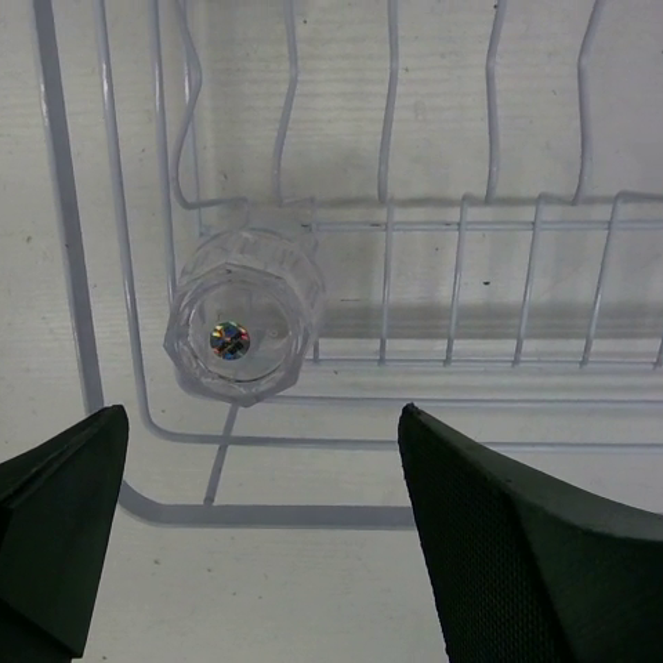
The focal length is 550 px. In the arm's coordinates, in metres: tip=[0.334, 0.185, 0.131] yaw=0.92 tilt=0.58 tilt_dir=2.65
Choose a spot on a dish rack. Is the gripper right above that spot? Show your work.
Dish rack: at (463, 328)
Spot straight below the gripper: (268, 369)
Error right in the image ~ 0.086 m
Error up in the image ~ -0.010 m, ignoring height (the point only appears above the landing spot because of the viewpoint)
Image right, in the arm's axes = (cos(yaw), sin(yaw)) = (cos(0.92), sin(0.92)) = (0.606, 0.796)
Image up, in the arm's axes = (-sin(yaw), cos(yaw)) = (-0.796, 0.606)
Move = error right * image right + error up * image up = 0.086 * (0.606, 0.796) + (-0.010) * (-0.796, 0.606) = (0.060, 0.062) m
Target = tip + move = (0.334, 0.185) + (0.060, 0.062) = (0.394, 0.247) m
Distance to move = sqrt(0.060**2 + 0.062**2) = 0.086 m
Lined up (within 0.02 m)? 0.086 >= 0.02, so no
